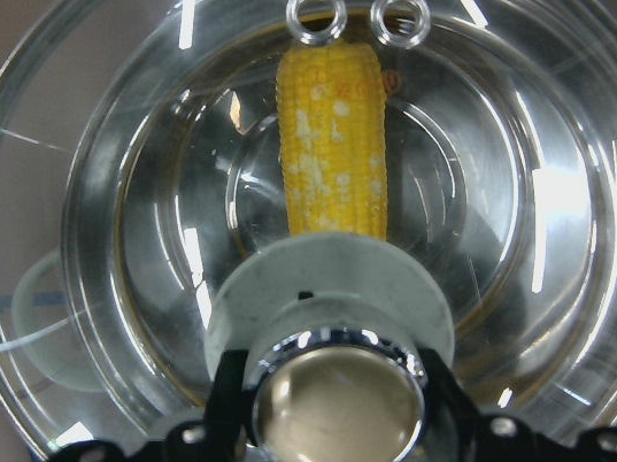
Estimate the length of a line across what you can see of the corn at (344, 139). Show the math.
Real span ≈ 4.8 cm
Endpoints: (281, 140), (384, 139)
Span in pixels = √((384 − 281)² + (140 − 139)²) = 103 px
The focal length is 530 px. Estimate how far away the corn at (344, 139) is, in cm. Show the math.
Depth = focal length × real span / span in pixels = 530 × 4.8 / 103 = 24.7 cm
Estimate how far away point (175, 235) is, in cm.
29.9
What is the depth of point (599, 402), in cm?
21.2
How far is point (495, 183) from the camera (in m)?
0.28
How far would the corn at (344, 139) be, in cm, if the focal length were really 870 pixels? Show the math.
Depth = focal length × real span / span in pixels = 870 × 4.8 / 103 = 40.5 cm
